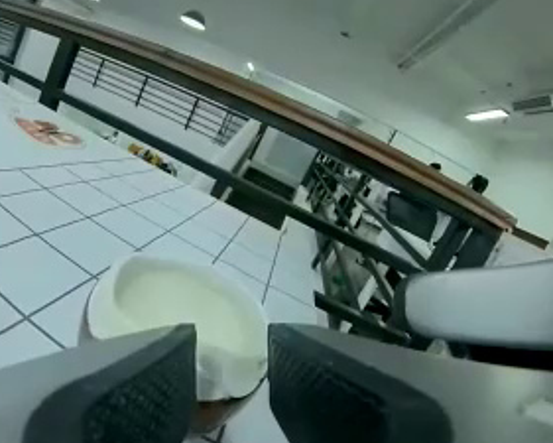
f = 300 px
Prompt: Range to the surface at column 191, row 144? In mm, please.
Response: 5255 millimeters

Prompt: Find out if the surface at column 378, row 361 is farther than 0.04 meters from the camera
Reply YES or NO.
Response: YES

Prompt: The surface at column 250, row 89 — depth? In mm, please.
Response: 637 millimeters

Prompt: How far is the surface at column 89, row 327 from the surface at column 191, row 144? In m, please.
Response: 5.558 meters

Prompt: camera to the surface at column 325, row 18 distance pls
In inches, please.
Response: 165.3 inches

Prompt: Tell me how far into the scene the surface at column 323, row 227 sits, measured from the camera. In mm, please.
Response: 709 millimeters

